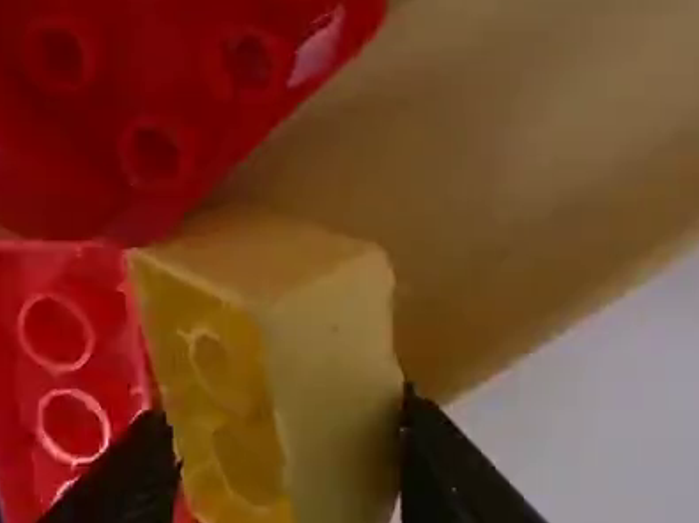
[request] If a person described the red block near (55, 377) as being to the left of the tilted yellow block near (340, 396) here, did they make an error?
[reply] no
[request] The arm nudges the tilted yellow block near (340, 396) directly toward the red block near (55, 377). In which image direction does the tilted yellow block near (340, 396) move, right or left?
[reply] left
